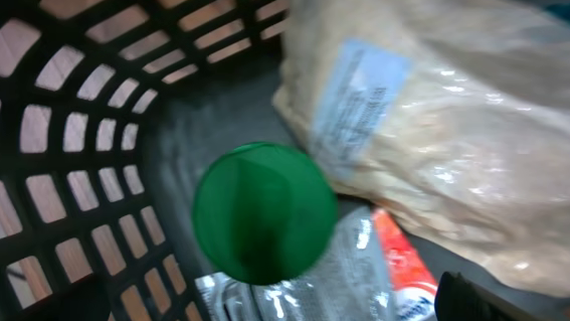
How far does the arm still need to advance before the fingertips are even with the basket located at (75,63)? 0.077 m
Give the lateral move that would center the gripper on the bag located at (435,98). 0.075 m to the right
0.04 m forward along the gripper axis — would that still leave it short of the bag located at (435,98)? Yes
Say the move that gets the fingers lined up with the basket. 0.086 m to the left; 0.054 m up
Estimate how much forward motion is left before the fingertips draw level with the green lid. 0.053 m
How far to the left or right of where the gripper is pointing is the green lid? 0.003 m to the left
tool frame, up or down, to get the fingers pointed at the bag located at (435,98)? Up
